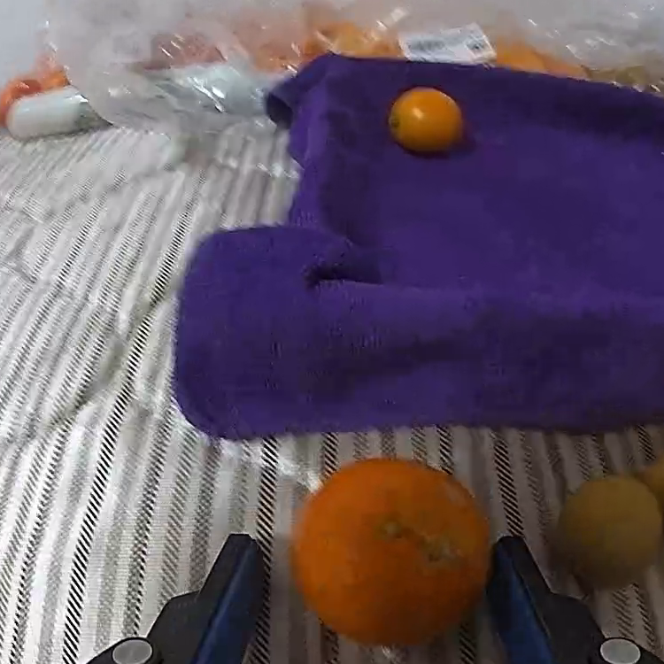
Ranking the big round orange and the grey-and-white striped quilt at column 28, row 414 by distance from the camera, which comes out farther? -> The grey-and-white striped quilt.
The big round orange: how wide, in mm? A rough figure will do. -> Around 39 mm.
